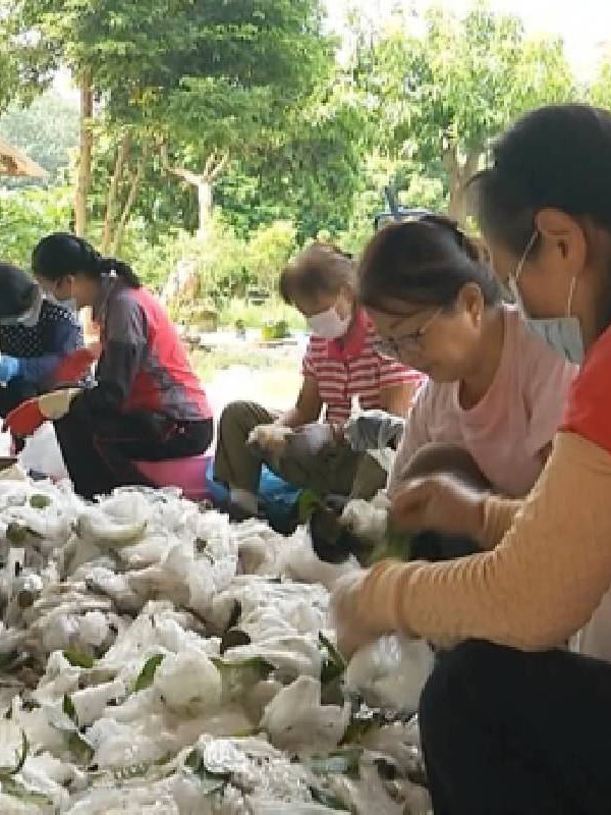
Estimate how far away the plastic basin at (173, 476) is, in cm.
370.7
